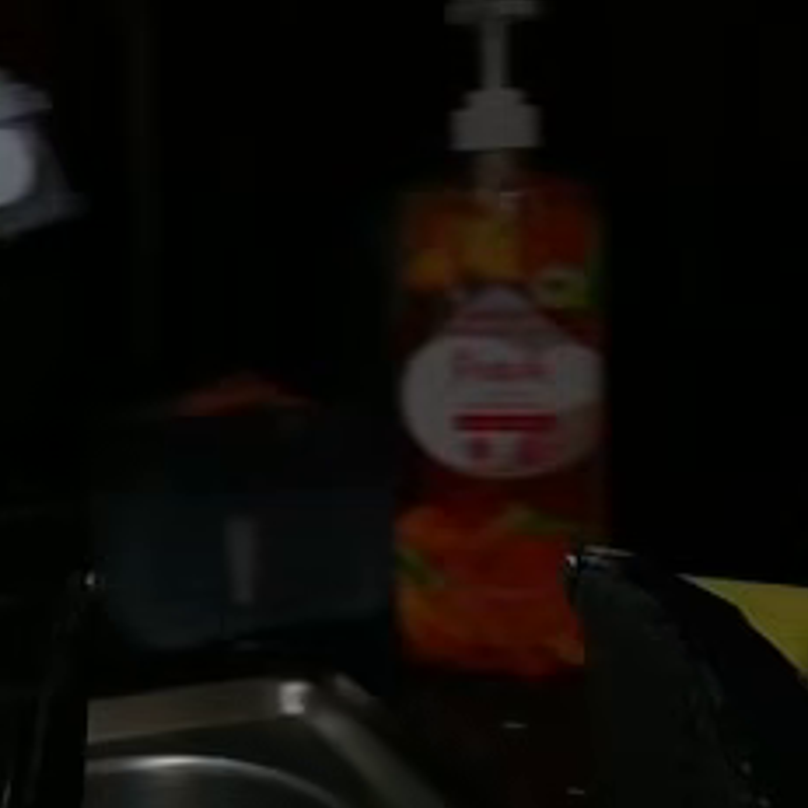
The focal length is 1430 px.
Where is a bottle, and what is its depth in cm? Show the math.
Pixel: (494, 243)
Edges: (404, 337), (599, 337)
Apparent size = 599 − 404 = 195 px
Actual size ≈ 8.1 cm
Depth = focal length × actual size ÷ apparent size = 1430 × 8.1 ÷ 195 = 59.4 cm
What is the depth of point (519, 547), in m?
0.602
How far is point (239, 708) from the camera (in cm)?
64.9
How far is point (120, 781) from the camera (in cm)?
62.0
